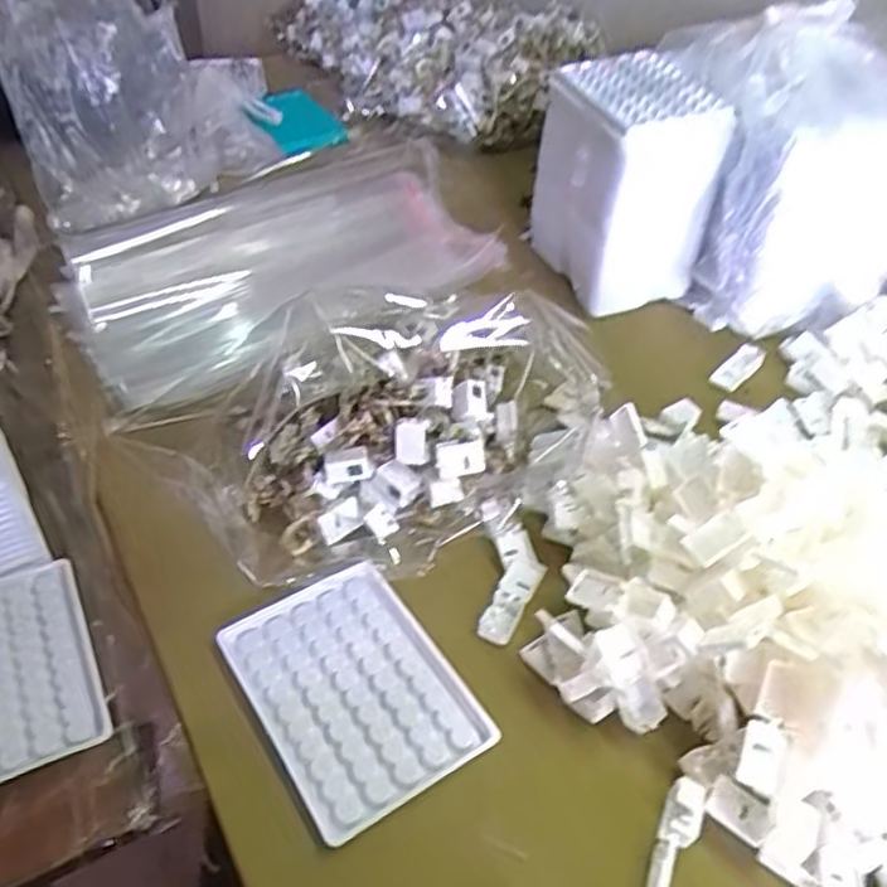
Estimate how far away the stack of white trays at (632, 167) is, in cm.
64.4
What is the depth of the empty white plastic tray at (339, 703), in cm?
40.3
